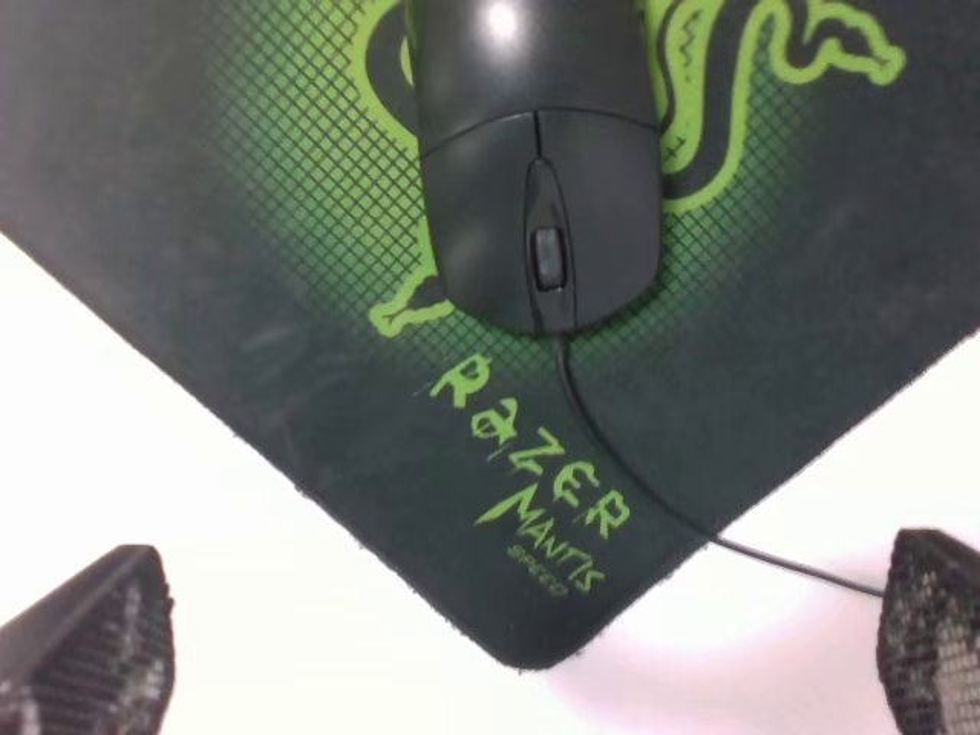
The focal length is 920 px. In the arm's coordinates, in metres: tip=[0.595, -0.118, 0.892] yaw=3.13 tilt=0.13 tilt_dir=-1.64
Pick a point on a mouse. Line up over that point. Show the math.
Mouse: pixel (539, 138)
Spot straight below the gripper: (497, 343)
Error right in the image ≈ 0.009 m
Error up in the image ≈ 0.058 m
Image right, in the arm's axes = (cos(yaw), sin(yaw)) = (cos(3.13), sin(3.13)) = (-1.000, 0.012)
Image up, in the arm's axes = (-sin(yaw), cos(yaw)) = (-0.012, -1.000)
Move = error right × image right + error up × image up = 0.009 × (-1.000, 0.012) + 0.058 × (-0.012, -1.000) = (-0.010, -0.058) m
New position = tip + move = (0.595, -0.118) + (-0.010, -0.058) = (0.585, -0.176) m
Distance to move = √((-0.010)² + (-0.058)²) = 0.059 m
Already lined up (within 0.02 m)? 0.059 ≥ 0.02, so no
